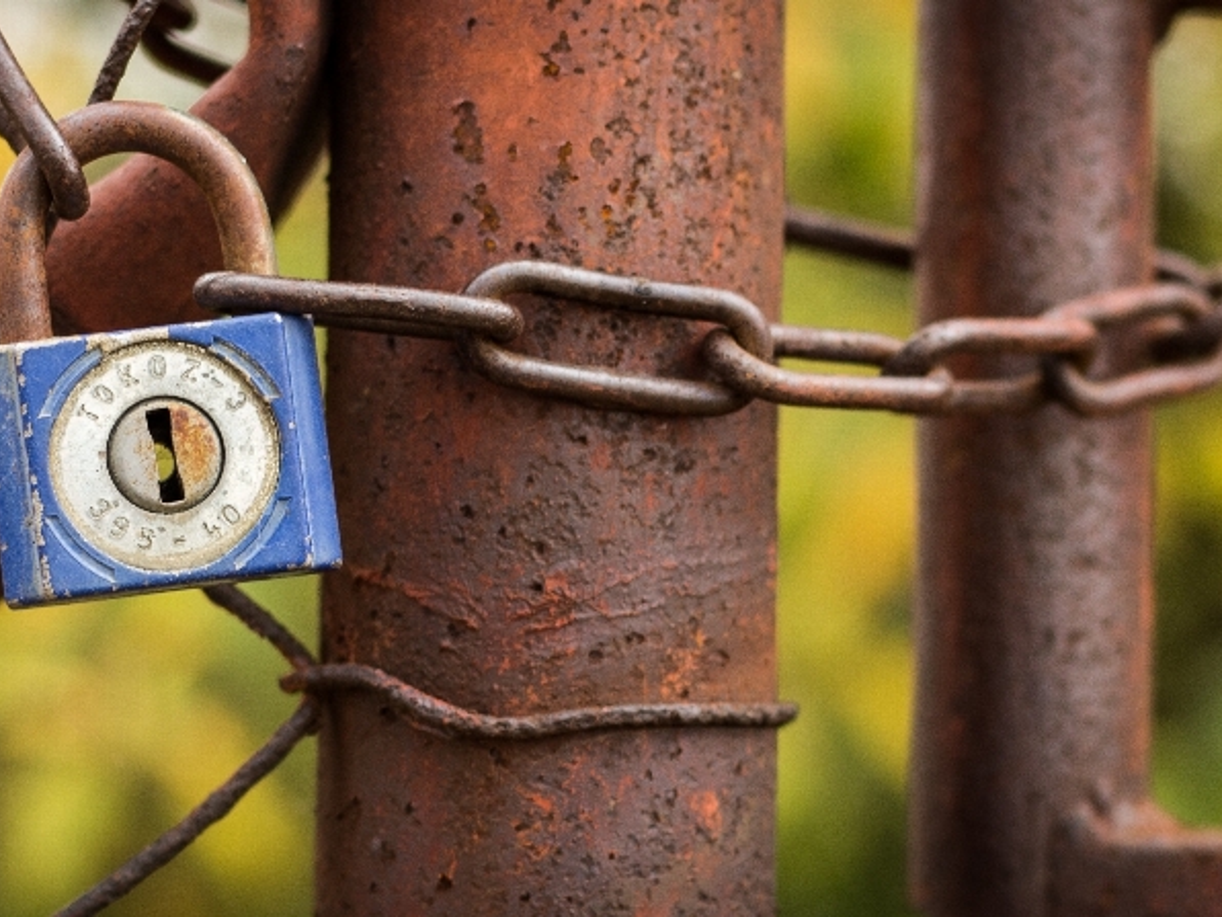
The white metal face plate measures 2.7 cm across.
